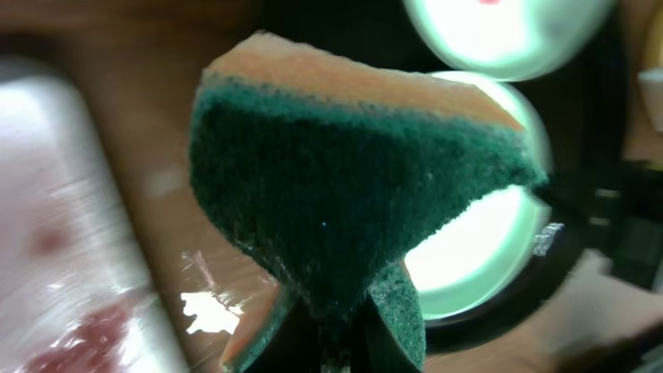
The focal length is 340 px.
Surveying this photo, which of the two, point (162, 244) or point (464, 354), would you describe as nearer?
point (162, 244)

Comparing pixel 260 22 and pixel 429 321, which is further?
pixel 429 321

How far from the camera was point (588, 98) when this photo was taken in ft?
1.03

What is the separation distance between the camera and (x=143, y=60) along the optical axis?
0.19 meters

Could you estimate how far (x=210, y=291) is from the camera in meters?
0.22

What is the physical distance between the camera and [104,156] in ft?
0.62

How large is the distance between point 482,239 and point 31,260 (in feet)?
1.03

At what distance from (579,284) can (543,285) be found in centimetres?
7.6

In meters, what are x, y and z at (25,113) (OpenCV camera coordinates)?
(-0.157, -0.037, 0.169)

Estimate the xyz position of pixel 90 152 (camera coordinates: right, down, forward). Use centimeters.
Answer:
(-13.3, -1.9, 18.1)

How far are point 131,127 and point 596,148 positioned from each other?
0.40 metres

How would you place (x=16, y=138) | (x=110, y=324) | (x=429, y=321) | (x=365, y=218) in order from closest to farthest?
(x=365, y=218)
(x=16, y=138)
(x=110, y=324)
(x=429, y=321)

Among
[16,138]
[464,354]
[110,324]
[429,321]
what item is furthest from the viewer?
[464,354]

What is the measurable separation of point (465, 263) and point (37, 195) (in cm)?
30.0

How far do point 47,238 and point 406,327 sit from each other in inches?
7.64

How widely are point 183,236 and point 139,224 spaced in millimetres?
26

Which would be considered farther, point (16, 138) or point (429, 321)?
point (429, 321)

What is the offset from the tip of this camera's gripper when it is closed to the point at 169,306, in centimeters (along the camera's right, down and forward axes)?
(-10.4, 4.2, 11.7)

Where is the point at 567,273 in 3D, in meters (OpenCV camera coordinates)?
(0.226, 0.083, 0.325)

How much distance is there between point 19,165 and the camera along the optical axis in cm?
17.1

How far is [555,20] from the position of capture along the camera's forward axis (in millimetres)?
275

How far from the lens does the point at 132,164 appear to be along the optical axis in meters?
0.20

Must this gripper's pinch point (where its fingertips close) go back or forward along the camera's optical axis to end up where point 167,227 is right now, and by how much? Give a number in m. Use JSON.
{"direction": "forward", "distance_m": 0.113}

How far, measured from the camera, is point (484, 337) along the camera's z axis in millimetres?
303

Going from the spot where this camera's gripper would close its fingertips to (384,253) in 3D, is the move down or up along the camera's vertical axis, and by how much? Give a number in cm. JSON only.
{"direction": "up", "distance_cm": 1.9}

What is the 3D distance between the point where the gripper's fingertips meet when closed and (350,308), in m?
0.02

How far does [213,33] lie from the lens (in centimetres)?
20.1
